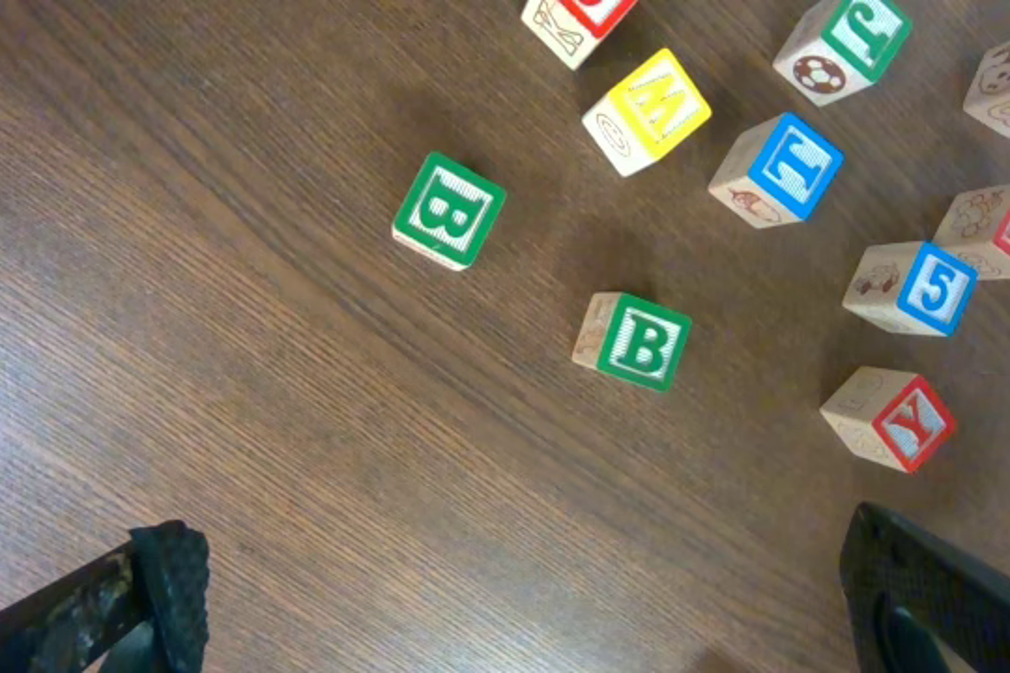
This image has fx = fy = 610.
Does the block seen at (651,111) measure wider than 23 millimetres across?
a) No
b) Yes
b

